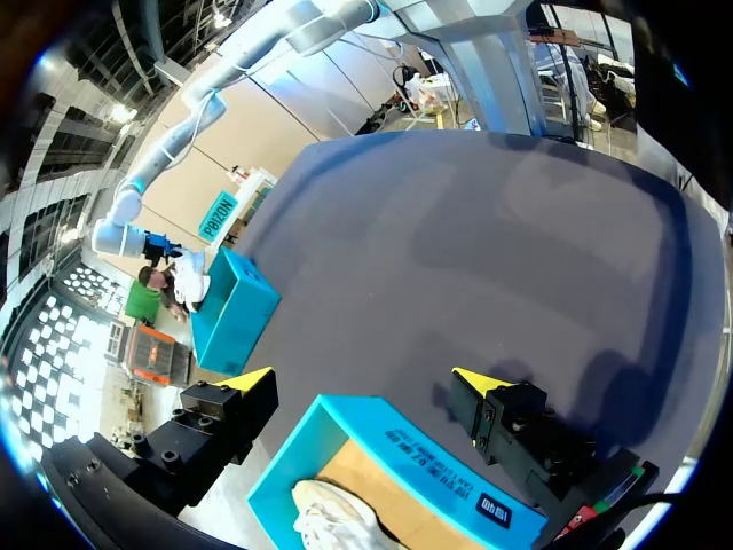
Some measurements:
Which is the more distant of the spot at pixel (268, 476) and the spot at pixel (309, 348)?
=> The spot at pixel (309, 348), it's more distant.
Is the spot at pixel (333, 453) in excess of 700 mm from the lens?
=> no
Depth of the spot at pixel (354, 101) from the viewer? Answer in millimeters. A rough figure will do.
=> I'd estimate 2124 mm.
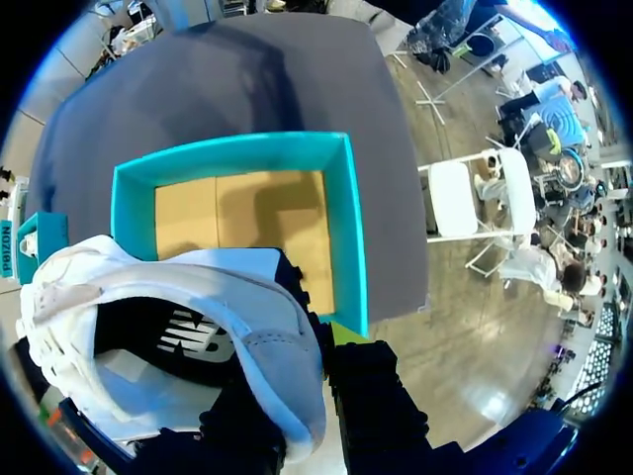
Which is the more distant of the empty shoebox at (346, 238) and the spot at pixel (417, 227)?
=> The spot at pixel (417, 227), it's more distant.
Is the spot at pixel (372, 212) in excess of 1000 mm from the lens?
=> no
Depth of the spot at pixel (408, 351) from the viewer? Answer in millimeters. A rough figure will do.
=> I'd estimate 1363 mm.
